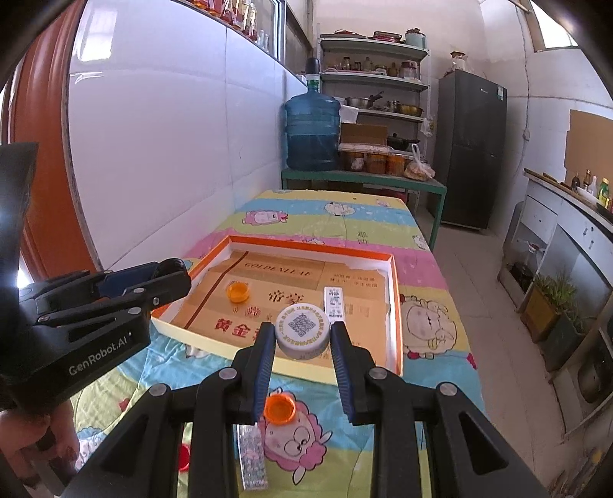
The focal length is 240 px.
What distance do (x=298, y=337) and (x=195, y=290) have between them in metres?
0.273

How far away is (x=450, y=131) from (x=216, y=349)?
2190 mm

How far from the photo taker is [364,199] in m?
0.735

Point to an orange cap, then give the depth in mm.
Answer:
(238, 291), 320 mm

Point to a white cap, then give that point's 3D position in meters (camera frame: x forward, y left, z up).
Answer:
(303, 331), at (0.119, 0.000, -0.033)

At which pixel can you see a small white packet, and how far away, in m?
[333,303], 0.300 m

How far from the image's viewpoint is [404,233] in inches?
20.57

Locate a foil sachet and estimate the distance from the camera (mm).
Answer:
(251,456), 142 mm

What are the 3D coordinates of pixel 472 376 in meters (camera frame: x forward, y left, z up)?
(0.206, -0.203, -0.131)

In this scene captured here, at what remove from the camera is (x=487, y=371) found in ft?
2.270

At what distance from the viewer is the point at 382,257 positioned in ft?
1.234

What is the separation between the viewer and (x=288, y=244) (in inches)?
16.20

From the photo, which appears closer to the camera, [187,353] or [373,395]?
[373,395]

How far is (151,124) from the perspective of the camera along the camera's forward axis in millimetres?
282

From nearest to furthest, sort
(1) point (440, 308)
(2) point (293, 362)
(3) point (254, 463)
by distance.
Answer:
(3) point (254, 463)
(2) point (293, 362)
(1) point (440, 308)

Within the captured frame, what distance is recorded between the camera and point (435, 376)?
21.7 cm

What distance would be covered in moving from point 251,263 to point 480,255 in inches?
71.67

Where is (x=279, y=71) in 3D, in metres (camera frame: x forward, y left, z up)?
(0.793, 0.112, 0.899)

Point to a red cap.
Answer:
[184, 458]

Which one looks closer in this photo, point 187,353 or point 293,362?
point 293,362

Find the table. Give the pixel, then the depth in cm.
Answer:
[429, 368], 22.8 cm

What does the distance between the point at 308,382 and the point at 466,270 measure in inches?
60.24

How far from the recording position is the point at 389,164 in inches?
40.58
